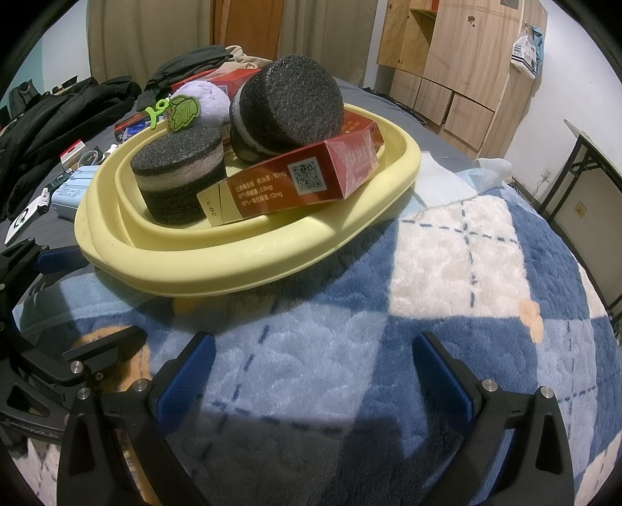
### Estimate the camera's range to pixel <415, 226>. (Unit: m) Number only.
0.136

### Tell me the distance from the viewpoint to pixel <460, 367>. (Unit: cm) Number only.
6.8

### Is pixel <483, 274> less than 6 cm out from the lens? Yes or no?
no

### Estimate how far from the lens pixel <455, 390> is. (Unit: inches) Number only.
2.4

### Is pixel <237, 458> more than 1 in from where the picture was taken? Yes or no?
yes

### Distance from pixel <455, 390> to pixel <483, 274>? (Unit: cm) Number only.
8.5

